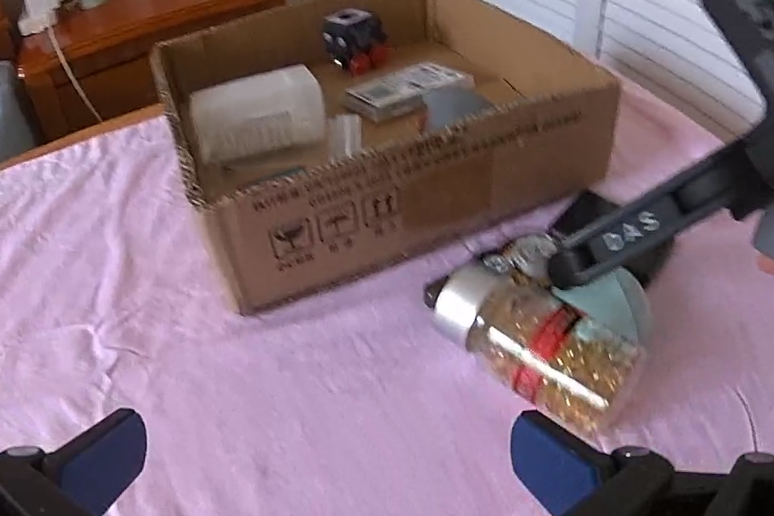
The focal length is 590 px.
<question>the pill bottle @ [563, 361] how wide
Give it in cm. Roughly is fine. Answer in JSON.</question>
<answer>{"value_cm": 4}</answer>
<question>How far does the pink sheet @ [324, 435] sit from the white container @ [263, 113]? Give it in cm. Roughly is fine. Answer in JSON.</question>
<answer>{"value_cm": 20}</answer>
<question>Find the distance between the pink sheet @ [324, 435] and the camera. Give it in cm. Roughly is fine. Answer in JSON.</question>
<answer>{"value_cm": 25}</answer>
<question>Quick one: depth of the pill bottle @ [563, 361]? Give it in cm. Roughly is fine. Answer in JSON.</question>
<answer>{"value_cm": 22}</answer>
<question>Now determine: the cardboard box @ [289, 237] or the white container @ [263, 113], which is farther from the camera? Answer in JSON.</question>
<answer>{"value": "white container"}</answer>
